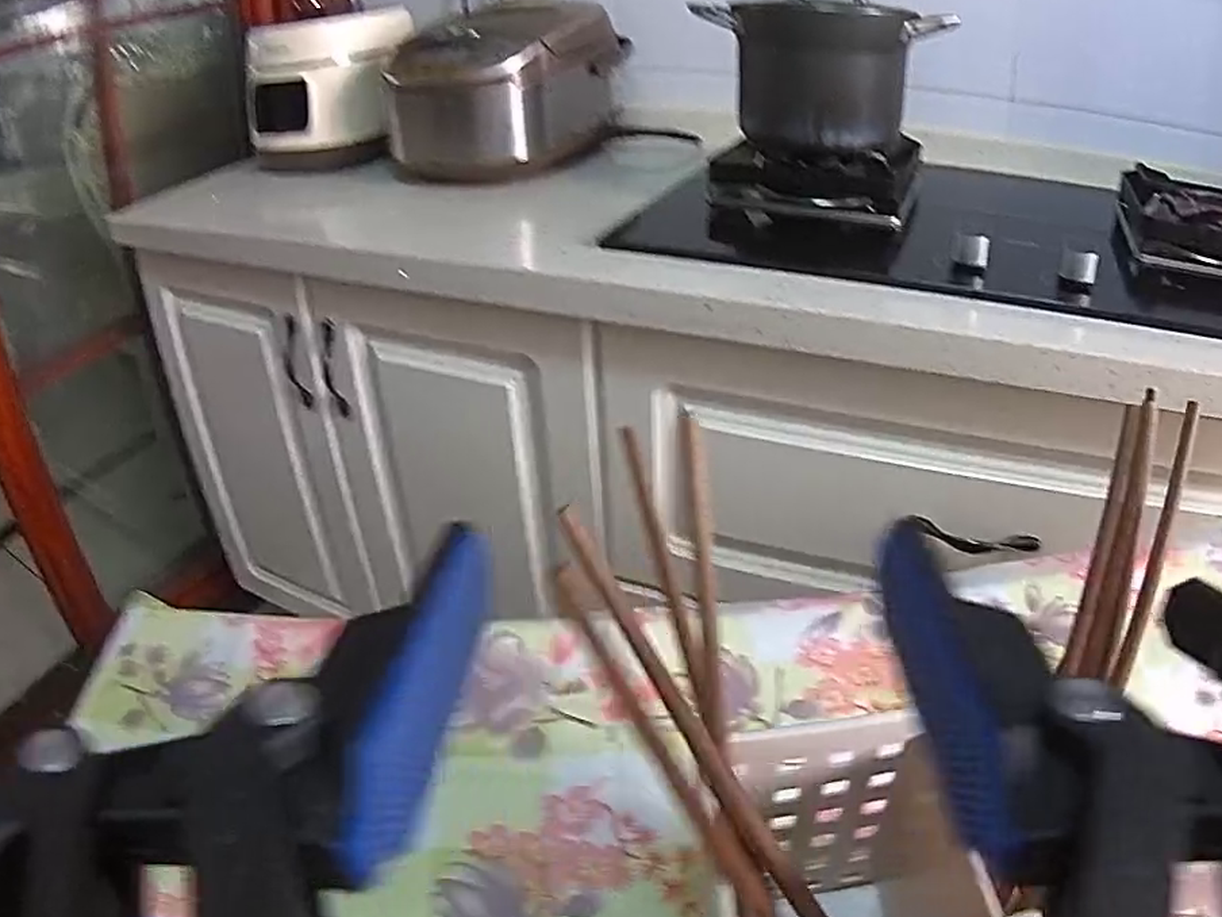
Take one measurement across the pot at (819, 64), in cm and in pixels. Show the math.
Real size ≈ 25.3 cm
Edge pixels: (691, 4), (903, 102)
Size in the image = √((903 − 691)² + (102 − 4)²) = 234 px
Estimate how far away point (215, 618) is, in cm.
45.6
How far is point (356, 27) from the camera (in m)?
1.065
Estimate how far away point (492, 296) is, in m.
0.777
